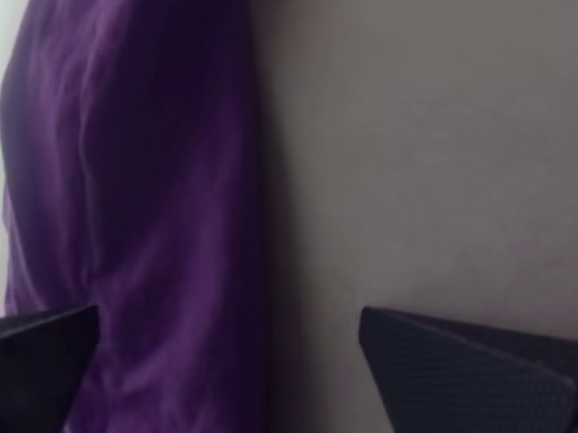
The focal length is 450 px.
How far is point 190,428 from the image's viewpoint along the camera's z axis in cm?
12.5

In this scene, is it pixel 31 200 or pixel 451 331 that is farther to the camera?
pixel 31 200

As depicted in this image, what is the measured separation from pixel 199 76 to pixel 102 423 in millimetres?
126

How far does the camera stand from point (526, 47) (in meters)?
0.096

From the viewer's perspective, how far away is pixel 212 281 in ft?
0.422

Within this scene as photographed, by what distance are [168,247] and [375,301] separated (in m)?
0.064

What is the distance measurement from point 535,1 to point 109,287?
15.3 cm

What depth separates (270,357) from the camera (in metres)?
0.139

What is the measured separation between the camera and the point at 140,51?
5.10 inches

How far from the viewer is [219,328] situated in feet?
0.413

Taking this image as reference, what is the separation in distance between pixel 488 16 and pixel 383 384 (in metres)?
0.096

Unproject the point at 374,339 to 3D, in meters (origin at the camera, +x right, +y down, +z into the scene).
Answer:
(0.021, 0.029, 0.103)

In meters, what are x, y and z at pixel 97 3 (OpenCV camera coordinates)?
(-0.066, -0.076, 0.135)

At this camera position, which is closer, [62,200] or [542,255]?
[542,255]

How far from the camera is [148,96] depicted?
0.133 m

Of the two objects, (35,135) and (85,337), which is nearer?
(85,337)

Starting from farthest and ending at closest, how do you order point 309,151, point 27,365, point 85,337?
point 309,151 > point 85,337 > point 27,365

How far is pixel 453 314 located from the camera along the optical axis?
0.352ft

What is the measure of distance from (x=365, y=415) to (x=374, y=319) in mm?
36

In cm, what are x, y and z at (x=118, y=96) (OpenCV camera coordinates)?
(-5.3, -3.8, 13.0)

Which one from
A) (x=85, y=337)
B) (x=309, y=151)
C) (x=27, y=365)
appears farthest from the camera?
(x=309, y=151)

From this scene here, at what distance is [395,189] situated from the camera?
11.8 centimetres

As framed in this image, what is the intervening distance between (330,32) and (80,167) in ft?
0.298
